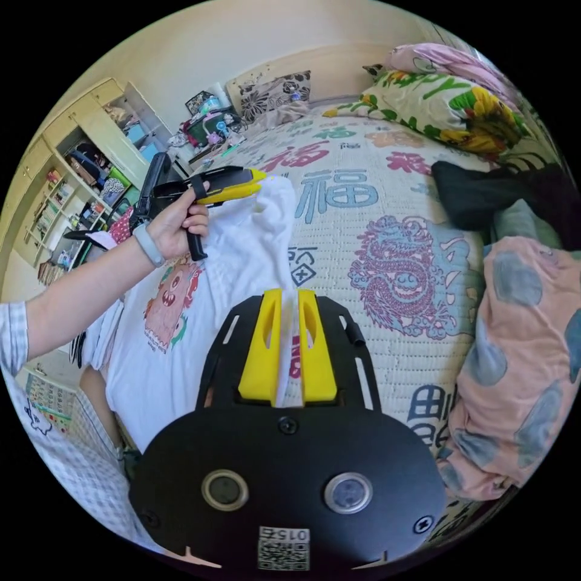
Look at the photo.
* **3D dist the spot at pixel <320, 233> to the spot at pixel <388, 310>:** 134 mm
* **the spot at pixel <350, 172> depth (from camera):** 266 mm
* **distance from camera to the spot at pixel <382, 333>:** 149 mm
